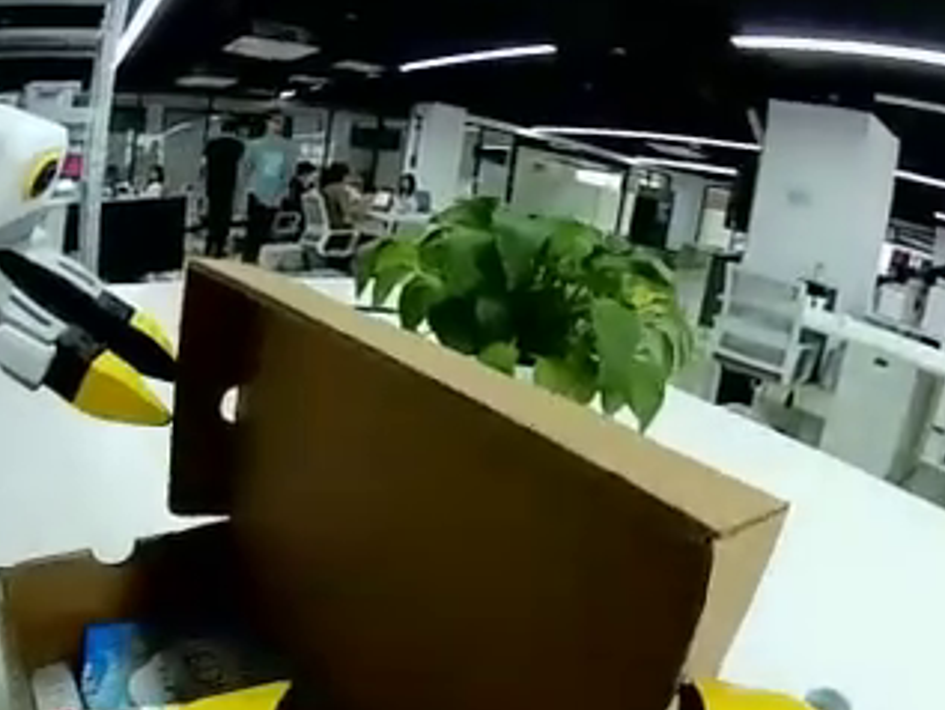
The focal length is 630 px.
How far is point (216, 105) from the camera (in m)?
5.48
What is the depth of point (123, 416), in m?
0.25
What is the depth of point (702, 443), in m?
0.89
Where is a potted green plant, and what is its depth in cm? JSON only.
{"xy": [552, 299], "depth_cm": 60.5}
